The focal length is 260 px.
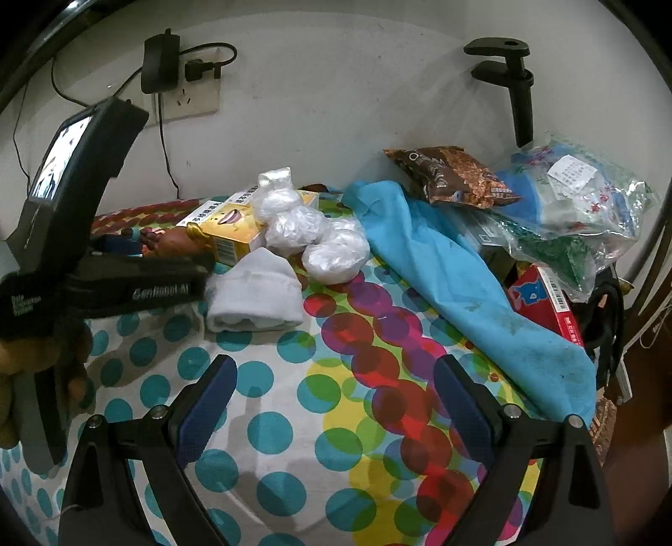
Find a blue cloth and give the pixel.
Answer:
(453, 269)

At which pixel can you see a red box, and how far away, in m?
(546, 303), 0.152 m

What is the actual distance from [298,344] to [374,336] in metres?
0.050

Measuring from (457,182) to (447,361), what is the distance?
194 millimetres

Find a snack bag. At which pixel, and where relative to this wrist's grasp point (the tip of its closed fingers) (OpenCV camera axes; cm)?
(450, 176), offset (11.4, -14.5, 9.5)

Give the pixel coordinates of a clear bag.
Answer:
[580,197]

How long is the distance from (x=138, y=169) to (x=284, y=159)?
0.216 metres

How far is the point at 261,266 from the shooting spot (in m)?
0.146

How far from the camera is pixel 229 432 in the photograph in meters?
0.114

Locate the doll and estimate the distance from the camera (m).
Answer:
(177, 243), 0.171 m

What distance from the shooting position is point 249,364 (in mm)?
146

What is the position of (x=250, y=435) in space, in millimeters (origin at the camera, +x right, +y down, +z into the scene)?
(-44, 79, 115)

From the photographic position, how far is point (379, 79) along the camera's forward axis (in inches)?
9.01

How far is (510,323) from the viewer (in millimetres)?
139

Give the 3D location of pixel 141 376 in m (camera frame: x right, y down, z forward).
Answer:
(-0.127, 0.060, 0.127)

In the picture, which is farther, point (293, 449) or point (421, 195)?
point (421, 195)

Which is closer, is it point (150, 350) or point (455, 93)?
point (150, 350)

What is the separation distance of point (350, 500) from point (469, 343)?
0.128 metres

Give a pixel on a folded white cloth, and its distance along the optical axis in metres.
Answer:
[256, 295], 0.139 metres

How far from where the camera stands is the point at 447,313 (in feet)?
0.520

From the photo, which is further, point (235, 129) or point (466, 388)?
point (235, 129)

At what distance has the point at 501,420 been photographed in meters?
0.061

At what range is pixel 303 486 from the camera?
0.098m
